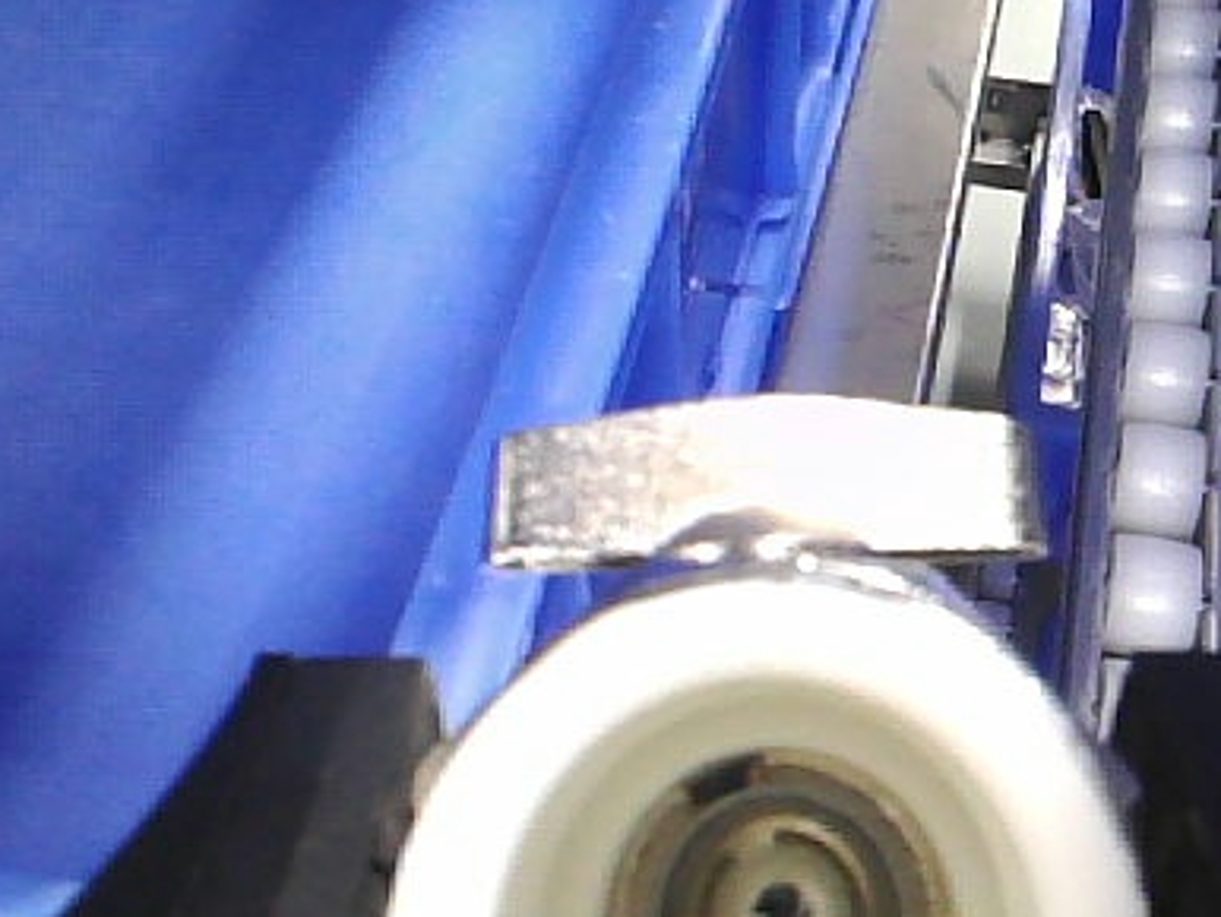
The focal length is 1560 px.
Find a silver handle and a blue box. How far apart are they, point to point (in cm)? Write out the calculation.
Silver handle: at (760, 498), depth ~ 12.1 cm
Blue box: at (178, 238), depth ~ 45.9 cm
Offset in the image plane ~ 17.8 cm
Depth offset = 45.9 - 12.1 = 33.8 cm
Total distance = sqrt(offset in the image plane**2 + depth offset**2) = sqrt(17.8**2 + 33.8**2) = 38.2 cm
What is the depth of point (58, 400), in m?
0.428
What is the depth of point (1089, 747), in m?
0.095
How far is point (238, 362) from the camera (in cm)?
43.7
